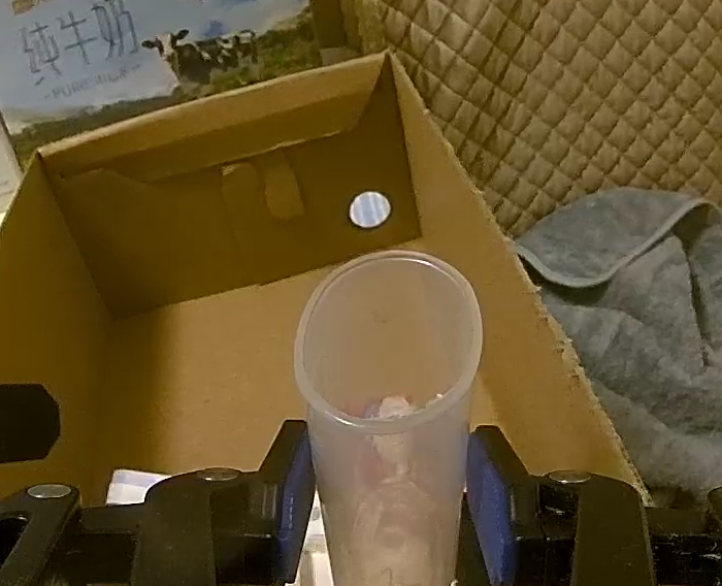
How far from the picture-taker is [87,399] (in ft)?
1.319

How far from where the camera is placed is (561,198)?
0.809 meters

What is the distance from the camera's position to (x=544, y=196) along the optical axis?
2.639 ft

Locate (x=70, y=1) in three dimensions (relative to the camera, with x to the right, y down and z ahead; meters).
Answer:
(-0.229, -0.224, 0.542)

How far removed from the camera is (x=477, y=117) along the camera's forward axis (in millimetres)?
753

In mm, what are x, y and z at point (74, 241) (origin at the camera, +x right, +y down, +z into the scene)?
(-172, -29, 442)

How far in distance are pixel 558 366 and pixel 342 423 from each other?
121 millimetres

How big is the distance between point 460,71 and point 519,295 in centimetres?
52.4

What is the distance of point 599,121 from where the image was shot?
0.776 m

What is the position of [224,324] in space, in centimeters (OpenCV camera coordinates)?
(-8.3, 1.9, 46.3)

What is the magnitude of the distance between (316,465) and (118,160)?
0.336m

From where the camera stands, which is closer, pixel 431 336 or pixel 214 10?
pixel 431 336

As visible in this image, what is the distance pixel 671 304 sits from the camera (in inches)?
28.67

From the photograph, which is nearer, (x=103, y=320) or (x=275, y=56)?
(x=103, y=320)

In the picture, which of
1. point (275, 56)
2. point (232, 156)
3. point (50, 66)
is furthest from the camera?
point (275, 56)

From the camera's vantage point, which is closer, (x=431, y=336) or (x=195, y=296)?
(x=431, y=336)

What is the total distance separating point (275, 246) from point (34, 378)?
0.179 meters

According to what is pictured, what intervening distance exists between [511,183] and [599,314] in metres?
0.168

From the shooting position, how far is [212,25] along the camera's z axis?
0.585 metres

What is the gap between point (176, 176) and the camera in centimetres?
43.2

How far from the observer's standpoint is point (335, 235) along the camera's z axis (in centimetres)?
47.8

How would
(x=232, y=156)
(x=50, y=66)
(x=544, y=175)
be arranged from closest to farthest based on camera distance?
(x=232, y=156), (x=50, y=66), (x=544, y=175)

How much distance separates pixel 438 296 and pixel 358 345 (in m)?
0.017
